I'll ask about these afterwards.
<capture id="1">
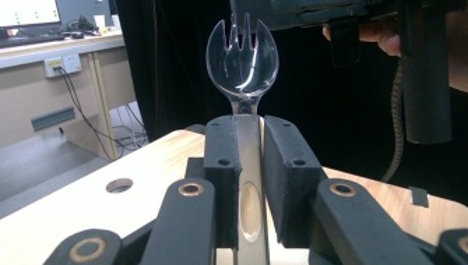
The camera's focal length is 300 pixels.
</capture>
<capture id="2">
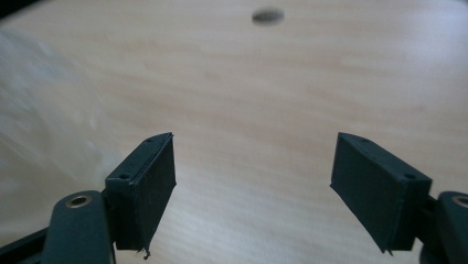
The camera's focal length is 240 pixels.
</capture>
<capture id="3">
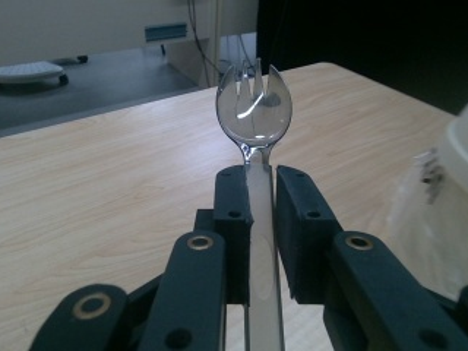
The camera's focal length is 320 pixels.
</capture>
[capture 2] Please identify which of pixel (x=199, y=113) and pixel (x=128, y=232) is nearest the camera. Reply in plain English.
Comparing pixel (x=199, y=113) with pixel (x=128, y=232), the nearer to the camera is pixel (x=128, y=232).
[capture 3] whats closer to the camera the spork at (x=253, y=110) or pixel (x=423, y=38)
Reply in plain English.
Checking the spork at (x=253, y=110) against pixel (x=423, y=38), the one with less depth is the spork at (x=253, y=110).
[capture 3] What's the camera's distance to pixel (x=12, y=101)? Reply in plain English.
The camera depth at pixel (x=12, y=101) is 1.536 meters.
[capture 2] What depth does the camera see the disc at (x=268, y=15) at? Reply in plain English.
The z-distance from the camera to the disc at (x=268, y=15) is 0.353 meters.
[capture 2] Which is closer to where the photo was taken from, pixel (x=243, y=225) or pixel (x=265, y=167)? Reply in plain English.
Comparing how far pixel (x=243, y=225) and pixel (x=265, y=167) are from the camera, the nearer is pixel (x=243, y=225).
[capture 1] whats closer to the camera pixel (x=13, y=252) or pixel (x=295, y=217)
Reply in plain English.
Looking at pixel (x=13, y=252) and pixel (x=295, y=217), what sits nearer the lens is pixel (x=295, y=217).
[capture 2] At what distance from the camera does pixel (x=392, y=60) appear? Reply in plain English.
The camera depth at pixel (x=392, y=60) is 0.249 meters.
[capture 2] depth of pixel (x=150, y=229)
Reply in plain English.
As far as I can tell, pixel (x=150, y=229) is 0.074 meters from the camera.
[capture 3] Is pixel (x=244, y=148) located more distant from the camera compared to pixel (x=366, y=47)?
no
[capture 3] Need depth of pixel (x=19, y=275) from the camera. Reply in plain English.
The estimated depth of pixel (x=19, y=275) from the camera is 0.247 meters.
